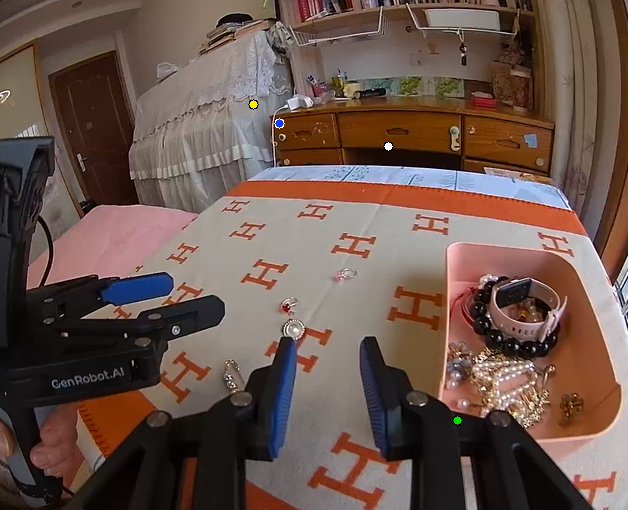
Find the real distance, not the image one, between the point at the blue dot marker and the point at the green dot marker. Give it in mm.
1312
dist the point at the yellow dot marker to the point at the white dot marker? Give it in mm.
720
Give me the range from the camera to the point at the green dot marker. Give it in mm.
66
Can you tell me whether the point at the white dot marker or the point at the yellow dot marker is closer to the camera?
point at the white dot marker
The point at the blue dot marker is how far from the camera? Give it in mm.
1187
